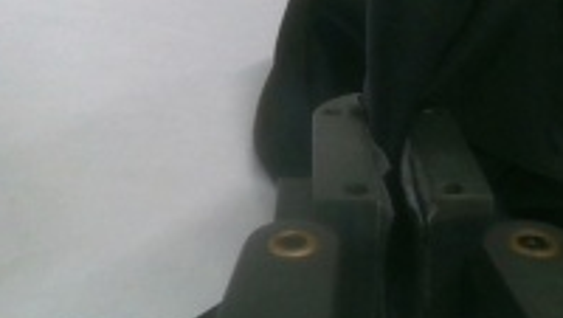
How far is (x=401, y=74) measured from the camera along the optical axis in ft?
0.352

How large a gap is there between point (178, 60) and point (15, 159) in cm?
5.6

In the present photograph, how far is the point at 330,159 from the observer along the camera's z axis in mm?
91

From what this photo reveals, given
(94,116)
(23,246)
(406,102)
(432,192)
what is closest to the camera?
(432,192)

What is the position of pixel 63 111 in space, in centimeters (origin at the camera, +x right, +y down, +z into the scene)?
(-5.9, -1.3, 16.8)

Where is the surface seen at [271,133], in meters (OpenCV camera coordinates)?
(-0.003, -0.008, 0.178)

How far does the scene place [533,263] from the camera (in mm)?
68

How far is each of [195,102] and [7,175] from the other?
0.055 metres

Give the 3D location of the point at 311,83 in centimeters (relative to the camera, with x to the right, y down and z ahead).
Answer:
(0.8, -2.1, 16.6)

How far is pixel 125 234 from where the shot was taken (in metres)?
0.159

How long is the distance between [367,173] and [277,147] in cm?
9.3

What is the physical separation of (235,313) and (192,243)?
10.4 cm

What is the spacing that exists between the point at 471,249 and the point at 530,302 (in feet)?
0.050

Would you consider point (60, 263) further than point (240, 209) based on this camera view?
No

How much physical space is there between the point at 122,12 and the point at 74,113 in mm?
40

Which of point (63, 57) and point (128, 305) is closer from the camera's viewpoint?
point (128, 305)

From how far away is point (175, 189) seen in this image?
169 millimetres

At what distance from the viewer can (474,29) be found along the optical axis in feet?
0.423

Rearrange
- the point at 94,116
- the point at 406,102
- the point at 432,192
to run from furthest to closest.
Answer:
1. the point at 94,116
2. the point at 406,102
3. the point at 432,192

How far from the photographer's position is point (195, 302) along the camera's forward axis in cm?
15.8

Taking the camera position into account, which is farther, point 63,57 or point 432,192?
point 63,57

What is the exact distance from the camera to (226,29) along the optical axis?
20.2cm

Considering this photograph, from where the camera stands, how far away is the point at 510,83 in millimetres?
155
